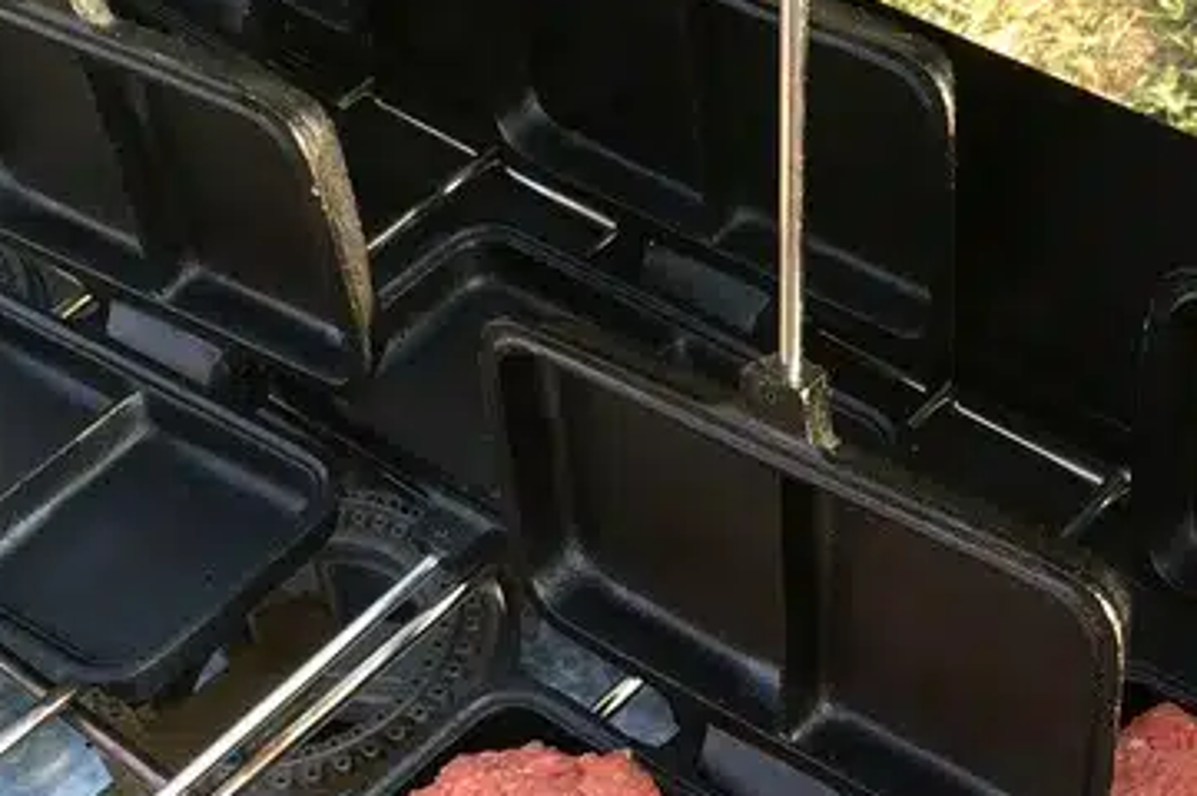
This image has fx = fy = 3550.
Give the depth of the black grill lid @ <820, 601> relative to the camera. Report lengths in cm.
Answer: About 100.9 centimeters
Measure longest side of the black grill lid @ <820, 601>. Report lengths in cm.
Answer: About 20.9 centimeters
